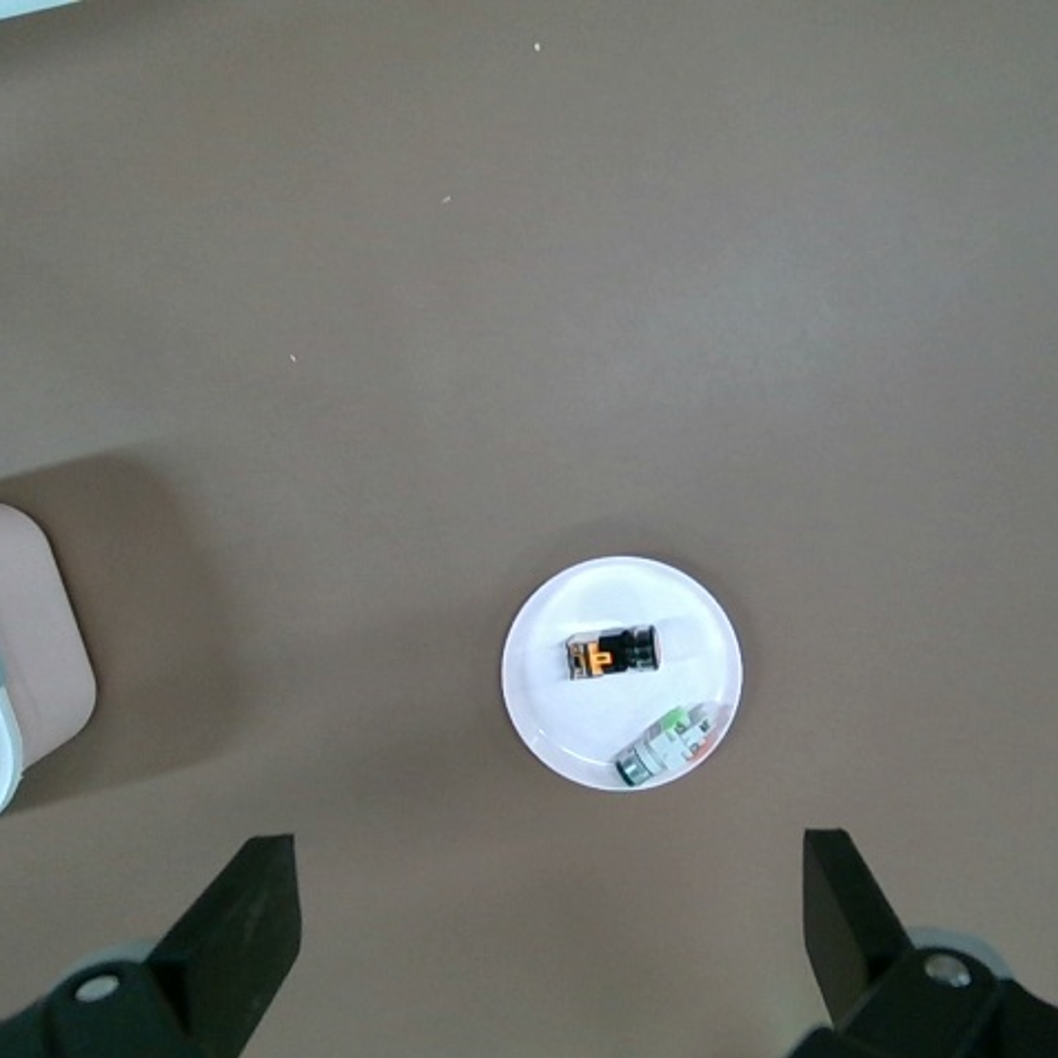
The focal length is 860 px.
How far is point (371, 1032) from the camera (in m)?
0.716
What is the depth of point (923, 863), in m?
0.693
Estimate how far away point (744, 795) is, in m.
0.689
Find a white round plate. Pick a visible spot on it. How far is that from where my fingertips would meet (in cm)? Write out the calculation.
Where the fingertips would meet: at (549, 848), depth ≈ 16.4 cm
White round plate: at (573, 721), depth ≈ 68.2 cm
Forward = object depth - fingertip depth = 68.2 - 16.4 = 51.8 cm
Right of the fingertips ≈ -1.5 cm
Down from the fingertips ≈ 8.8 cm
Distance = sqrt(forward^2 + right^2 + down^2) = sqrt(51.8^2 + (-1.5)^2 + 8.8^2) = 52.6 cm
